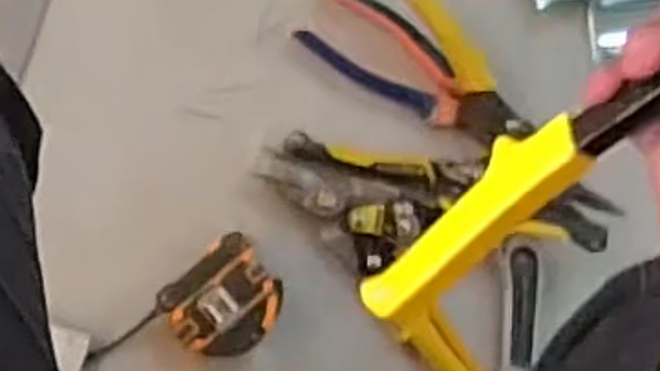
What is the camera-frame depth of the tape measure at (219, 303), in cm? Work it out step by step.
Edge pixels: (179, 343), (268, 267)
True span across the line of sight ≈ 8.0 cm
Span in pixels = sqrt((268 - 179)^2 + (343 - 267)^2) = 117 px
Focal length ≈ 1080 px
Depth = focal length * true span / span in pixels = 1080 * 8.0 / 117 = 73.8 cm
